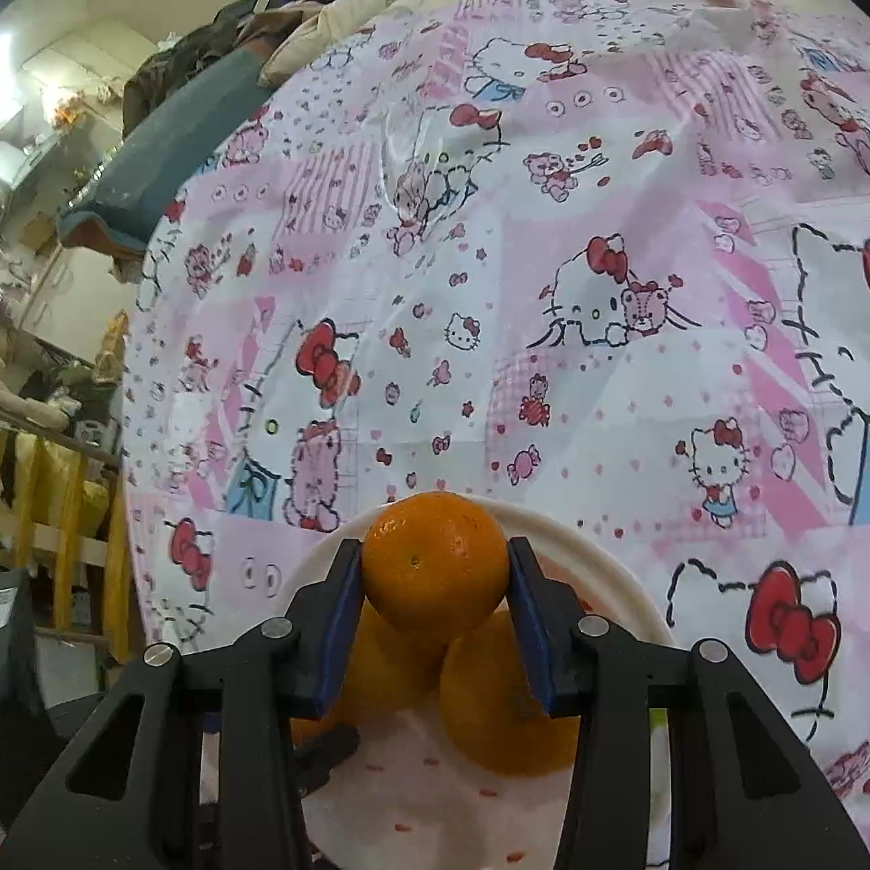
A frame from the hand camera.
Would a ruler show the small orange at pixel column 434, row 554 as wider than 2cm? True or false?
true
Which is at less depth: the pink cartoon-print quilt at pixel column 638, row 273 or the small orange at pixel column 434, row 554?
small orange
